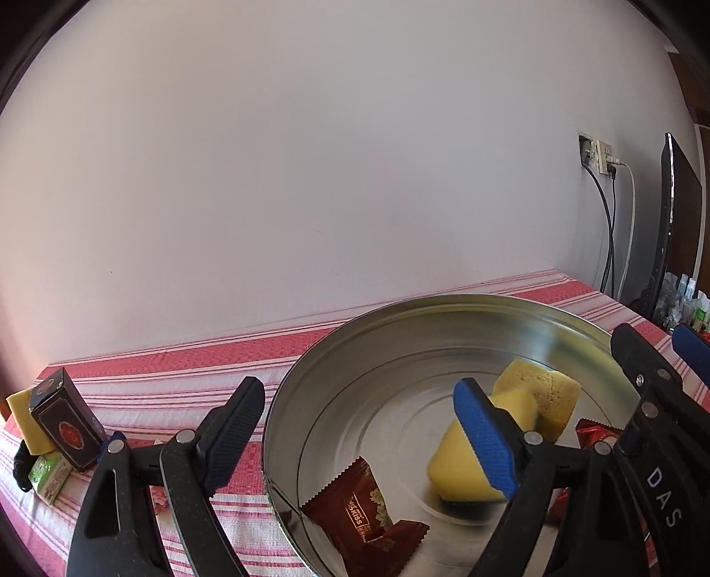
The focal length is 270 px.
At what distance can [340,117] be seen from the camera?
0.287 m

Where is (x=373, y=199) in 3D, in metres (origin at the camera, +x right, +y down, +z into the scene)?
(0.021, -0.140, 0.344)

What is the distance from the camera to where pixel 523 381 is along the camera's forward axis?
6.94 inches

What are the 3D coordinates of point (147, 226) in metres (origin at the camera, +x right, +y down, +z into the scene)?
(-0.289, -0.108, 0.281)

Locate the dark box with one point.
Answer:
(64, 426)

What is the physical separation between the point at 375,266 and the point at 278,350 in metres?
0.178

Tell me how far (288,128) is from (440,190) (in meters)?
0.227

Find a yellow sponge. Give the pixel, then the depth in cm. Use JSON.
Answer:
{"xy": [457, 465], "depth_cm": 12.0}

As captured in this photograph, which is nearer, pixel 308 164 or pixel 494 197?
pixel 308 164

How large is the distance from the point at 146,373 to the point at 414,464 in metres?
0.350

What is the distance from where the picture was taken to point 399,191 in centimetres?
34.7

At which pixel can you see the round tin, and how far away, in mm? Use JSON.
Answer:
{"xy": [284, 426], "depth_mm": 153}

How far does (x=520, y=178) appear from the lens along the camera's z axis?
14.68 inches

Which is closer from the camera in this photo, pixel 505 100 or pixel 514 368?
pixel 514 368

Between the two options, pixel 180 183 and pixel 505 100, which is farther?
pixel 505 100

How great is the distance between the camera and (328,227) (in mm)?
346

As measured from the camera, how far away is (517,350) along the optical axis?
0.787 ft

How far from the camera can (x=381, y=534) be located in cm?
9.9

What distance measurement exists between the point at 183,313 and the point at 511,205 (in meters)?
0.555

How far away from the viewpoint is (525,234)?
42.0 centimetres
